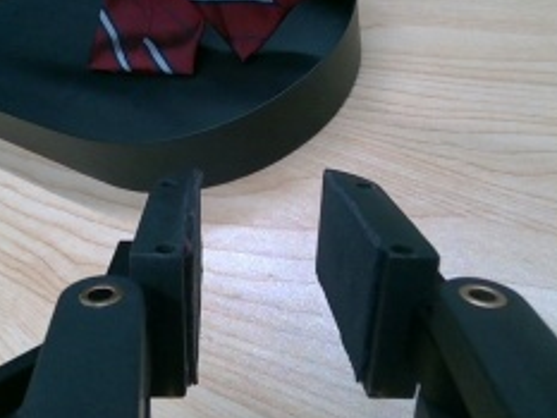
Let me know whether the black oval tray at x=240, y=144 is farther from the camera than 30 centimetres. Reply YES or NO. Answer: NO
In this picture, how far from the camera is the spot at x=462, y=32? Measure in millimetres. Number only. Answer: 233
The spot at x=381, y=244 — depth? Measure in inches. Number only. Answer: 3.1
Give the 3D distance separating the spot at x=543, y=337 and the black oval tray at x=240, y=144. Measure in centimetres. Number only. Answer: 13.8
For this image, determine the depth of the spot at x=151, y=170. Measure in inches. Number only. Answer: 7.7
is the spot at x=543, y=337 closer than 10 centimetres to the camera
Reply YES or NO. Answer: YES
